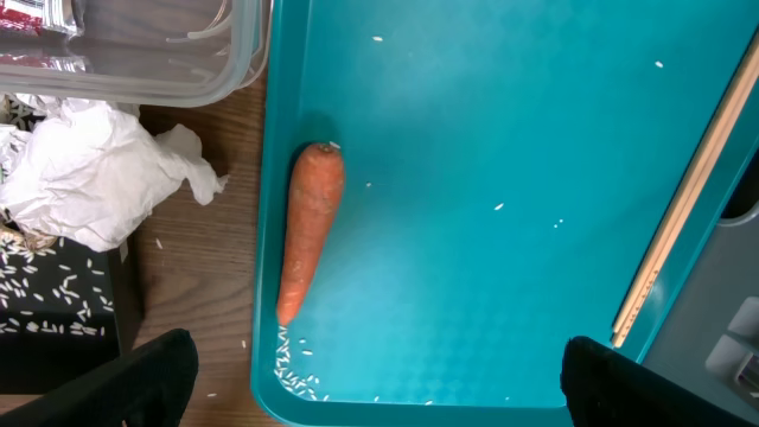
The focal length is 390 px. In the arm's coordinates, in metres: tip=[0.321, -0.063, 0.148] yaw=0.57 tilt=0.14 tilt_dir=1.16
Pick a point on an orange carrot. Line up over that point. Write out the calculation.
Orange carrot: pixel (317, 182)
Spot straight below the gripper: (350, 177)
Gap right in the picture: about -0.019 m
Gap up in the picture: about 0.006 m
Picture right, in the arm's axes = (cos(yaw), sin(yaw)) = (cos(0.57), sin(0.57)) = (0.842, 0.540)
Picture up, in the arm's axes = (-sin(yaw), cos(yaw)) = (-0.540, 0.842)
Move = gap right * picture right + gap up * picture up = -0.019 * (0.842, 0.540) + 0.006 * (-0.540, 0.842) = (-0.019, -0.005) m
New position = tip + move = (0.321, -0.063) + (-0.019, -0.005) = (0.302, -0.068) m
Length of the move = sqrt((-0.019)^2 + (-0.005)^2) = 0.01965 m
Lined up already (within 0.02 m)? 0.01965 < 0.02, so yes
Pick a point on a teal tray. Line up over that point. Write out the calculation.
Teal tray: pixel (515, 112)
Spot straight below the gripper: (350, 177)
Gap right in the picture: about 0.100 m
Gap up in the picture: about 0.039 m
Picture right, in the arm's axes = (cos(yaw), sin(yaw)) = (cos(0.57), sin(0.57)) = (0.842, 0.540)
Picture up, in the arm's axes = (-sin(yaw), cos(yaw)) = (-0.540, 0.842)
Move = gap right * picture right + gap up * picture up = 0.100 * (0.842, 0.540) + 0.039 * (-0.540, 0.842) = (0.063, 0.087) m
New position = tip + move = (0.321, -0.063) + (0.063, 0.087) = (0.384, 0.024) m
Length of the move = sqrt(0.063^2 + 0.087^2) = 0.107 m
Lined up already (within 0.02 m)? 0.107 >= 0.02, so no
